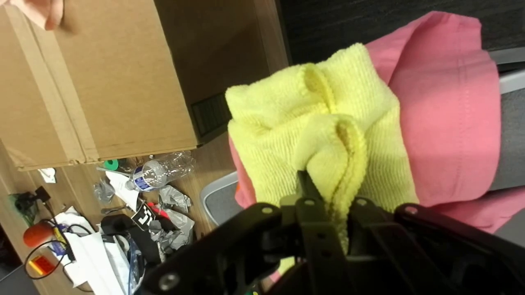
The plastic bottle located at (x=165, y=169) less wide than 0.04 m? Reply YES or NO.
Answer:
NO
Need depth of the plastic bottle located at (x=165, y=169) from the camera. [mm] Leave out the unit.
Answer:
677
